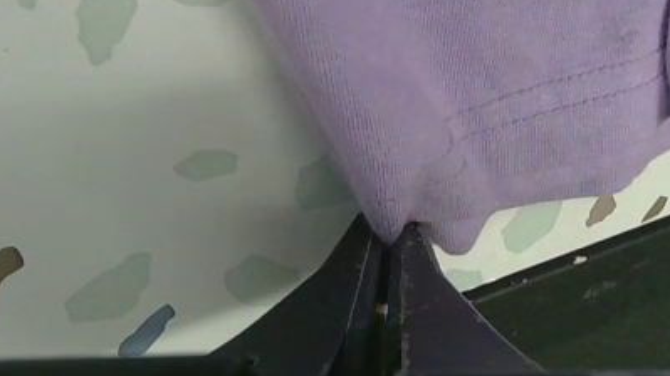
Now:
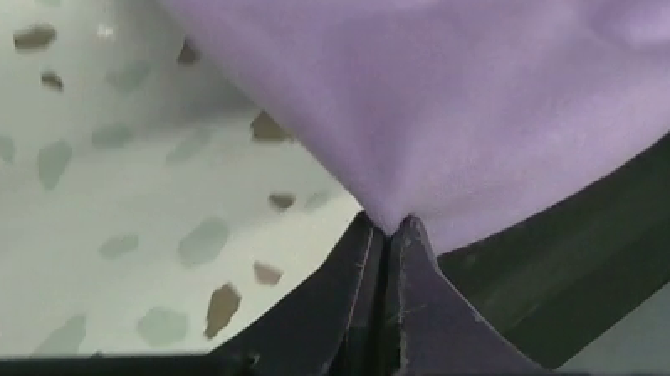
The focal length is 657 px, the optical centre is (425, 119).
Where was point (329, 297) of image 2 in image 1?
on the gripper
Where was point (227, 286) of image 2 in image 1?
hidden
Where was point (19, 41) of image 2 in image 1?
out of view
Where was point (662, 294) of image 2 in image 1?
out of view
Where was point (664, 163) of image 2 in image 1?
out of view
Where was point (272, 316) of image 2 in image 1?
on the gripper
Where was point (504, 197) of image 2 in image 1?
moved
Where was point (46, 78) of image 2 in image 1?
out of view
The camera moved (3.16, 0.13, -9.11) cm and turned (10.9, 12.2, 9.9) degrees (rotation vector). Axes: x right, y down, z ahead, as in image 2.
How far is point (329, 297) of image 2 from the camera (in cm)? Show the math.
Same point in image 1: it moves with the camera, so can't triangulate
Estimated depth ≈ 9.4 cm
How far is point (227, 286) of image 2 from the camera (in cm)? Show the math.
Same point in image 1: hidden, so can't triangulate
Estimated depth ≈ 22.8 cm
